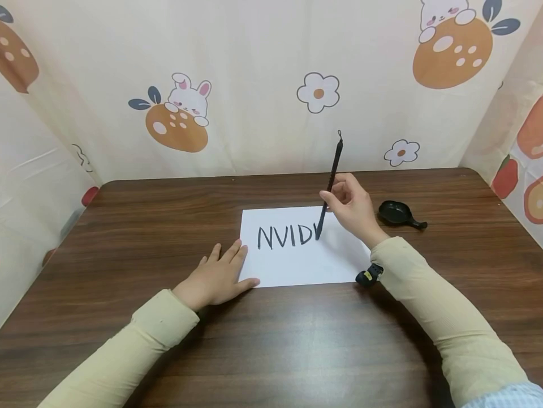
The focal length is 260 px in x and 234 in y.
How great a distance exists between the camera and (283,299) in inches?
18.35

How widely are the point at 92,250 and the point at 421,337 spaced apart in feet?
2.081

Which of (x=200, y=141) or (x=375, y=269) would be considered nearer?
(x=375, y=269)

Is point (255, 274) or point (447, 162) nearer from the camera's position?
point (255, 274)

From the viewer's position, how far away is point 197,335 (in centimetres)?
43.6

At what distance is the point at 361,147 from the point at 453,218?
0.280 m

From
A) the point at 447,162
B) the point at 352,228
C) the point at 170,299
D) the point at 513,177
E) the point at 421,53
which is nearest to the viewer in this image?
the point at 170,299

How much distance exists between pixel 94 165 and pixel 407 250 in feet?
2.446

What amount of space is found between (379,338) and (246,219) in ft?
1.194

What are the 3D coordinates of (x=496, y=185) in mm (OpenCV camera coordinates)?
(549, -51, 593)

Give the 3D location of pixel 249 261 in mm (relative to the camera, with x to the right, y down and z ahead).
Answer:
(-43, 127, 526)

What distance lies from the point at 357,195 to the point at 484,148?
17.31 inches

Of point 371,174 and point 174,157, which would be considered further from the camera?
point 371,174

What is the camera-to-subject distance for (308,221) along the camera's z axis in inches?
23.06

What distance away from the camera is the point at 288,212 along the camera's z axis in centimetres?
61.2

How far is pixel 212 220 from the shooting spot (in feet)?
1.999

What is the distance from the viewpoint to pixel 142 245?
56.7cm

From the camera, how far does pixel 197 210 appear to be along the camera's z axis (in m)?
0.637

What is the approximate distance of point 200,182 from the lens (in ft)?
2.355

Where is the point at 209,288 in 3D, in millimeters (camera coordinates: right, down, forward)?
(-91, 139, 399)

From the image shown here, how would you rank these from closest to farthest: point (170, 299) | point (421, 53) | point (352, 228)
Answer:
point (170, 299) < point (352, 228) < point (421, 53)

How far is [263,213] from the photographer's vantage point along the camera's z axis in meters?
0.615

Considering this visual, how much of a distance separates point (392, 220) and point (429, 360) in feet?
0.928
